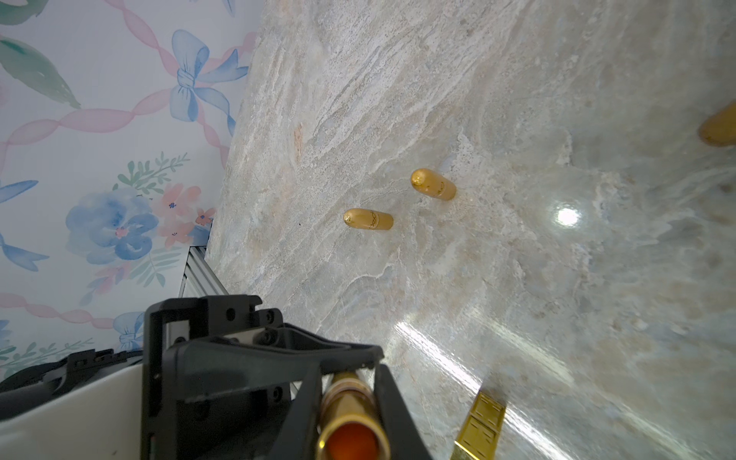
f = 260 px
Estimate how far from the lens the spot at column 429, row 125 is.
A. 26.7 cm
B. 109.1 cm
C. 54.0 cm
A
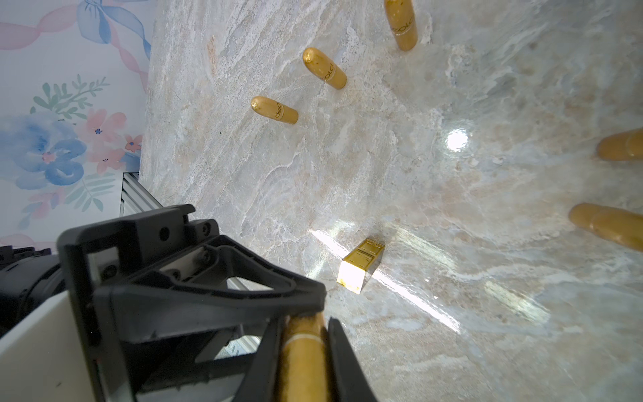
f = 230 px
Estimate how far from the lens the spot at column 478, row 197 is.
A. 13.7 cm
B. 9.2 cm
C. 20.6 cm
C
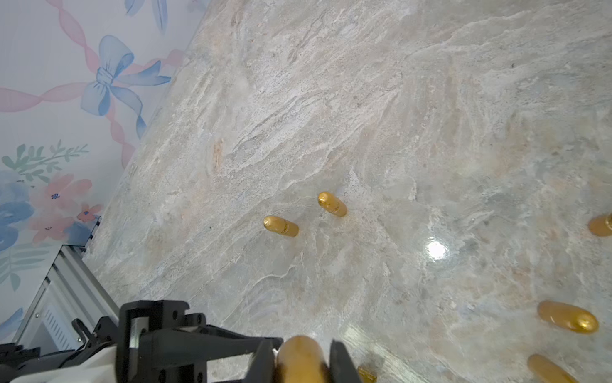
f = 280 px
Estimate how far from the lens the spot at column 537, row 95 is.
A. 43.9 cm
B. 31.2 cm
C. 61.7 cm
B
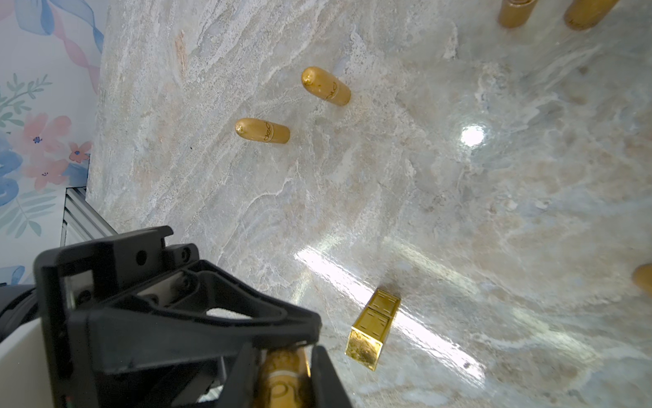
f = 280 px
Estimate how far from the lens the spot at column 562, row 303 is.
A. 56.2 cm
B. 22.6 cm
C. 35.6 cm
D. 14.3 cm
B
